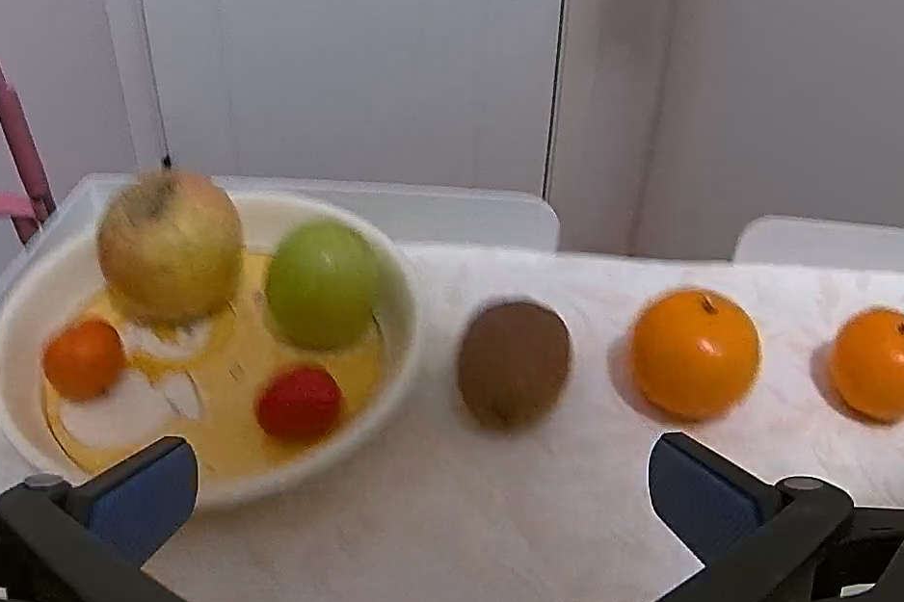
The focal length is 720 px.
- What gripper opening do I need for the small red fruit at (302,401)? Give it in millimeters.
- Roughly 34 millimeters.
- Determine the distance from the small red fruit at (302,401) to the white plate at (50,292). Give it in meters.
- Roughly 0.157 meters.
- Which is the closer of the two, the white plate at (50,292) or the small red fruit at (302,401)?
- The small red fruit.
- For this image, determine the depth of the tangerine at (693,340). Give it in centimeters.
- Roughly 29.0 centimeters.
